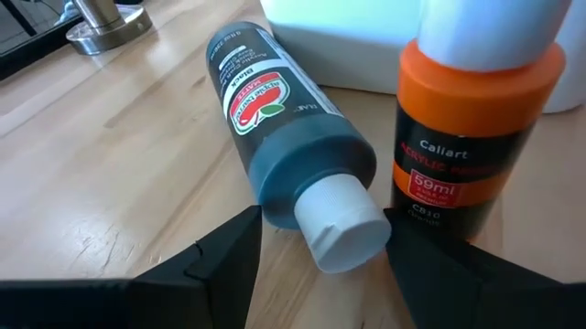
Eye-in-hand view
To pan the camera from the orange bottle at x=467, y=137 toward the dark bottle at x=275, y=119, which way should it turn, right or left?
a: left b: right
a

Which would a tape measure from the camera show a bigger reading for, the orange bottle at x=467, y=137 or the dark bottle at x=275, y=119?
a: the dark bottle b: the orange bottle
a

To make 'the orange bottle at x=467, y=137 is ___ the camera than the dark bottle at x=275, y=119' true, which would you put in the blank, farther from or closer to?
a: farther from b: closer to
b

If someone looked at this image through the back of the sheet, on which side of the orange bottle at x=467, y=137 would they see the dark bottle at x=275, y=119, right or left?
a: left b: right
b

